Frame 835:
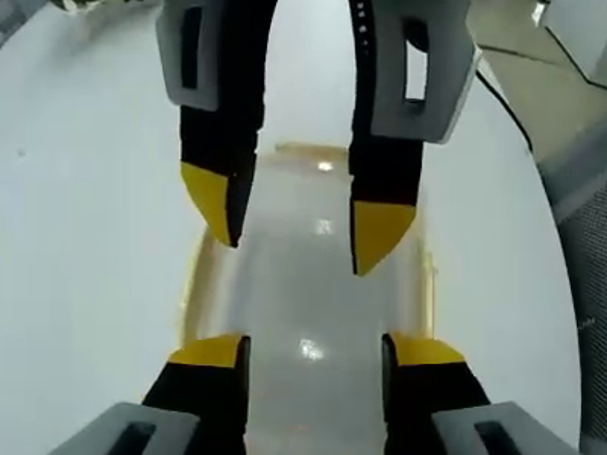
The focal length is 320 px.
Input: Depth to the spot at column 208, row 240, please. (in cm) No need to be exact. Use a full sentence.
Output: The spot at column 208, row 240 sits 23 centimeters from the camera.
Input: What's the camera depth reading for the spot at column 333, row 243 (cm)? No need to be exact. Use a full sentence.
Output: The z-distance from the camera to the spot at column 333, row 243 is 23 centimeters.
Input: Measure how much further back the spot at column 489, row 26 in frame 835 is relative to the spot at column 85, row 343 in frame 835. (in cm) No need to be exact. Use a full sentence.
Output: The depth of the spot at column 489, row 26 in frame 835 exceeds that of the spot at column 85, row 343 in frame 835 by 150 centimeters.
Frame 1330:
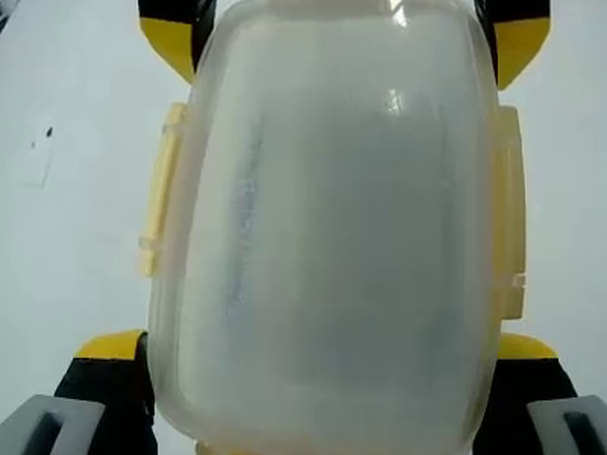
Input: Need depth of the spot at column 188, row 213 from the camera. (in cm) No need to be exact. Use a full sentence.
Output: Seen from the camera, the spot at column 188, row 213 lies at a depth of 13 centimeters.
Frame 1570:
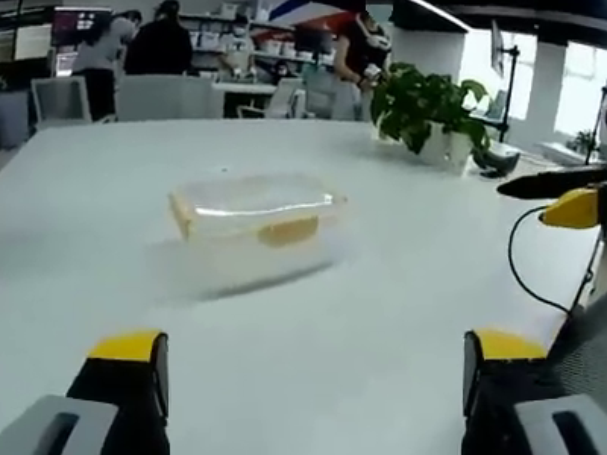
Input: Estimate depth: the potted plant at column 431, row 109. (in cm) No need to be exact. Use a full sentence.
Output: From the lens, the potted plant at column 431, row 109 is about 76 centimeters away.
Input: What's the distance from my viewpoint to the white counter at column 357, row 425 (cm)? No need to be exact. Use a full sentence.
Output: The camera sees the white counter at column 357, row 425 at a depth of 19 centimeters.
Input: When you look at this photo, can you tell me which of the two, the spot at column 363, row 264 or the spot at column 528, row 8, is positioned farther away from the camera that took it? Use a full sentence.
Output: Out of the spot at column 363, row 264 and the spot at column 528, row 8, the one further from the camera is the spot at column 528, row 8.
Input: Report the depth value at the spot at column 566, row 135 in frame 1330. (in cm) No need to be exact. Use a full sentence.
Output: From where the picture was taken, the spot at column 566, row 135 in frame 1330 is about 13 centimeters away.
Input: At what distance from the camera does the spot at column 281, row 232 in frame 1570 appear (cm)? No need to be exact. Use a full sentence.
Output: The camera sees the spot at column 281, row 232 in frame 1570 at a depth of 30 centimeters.
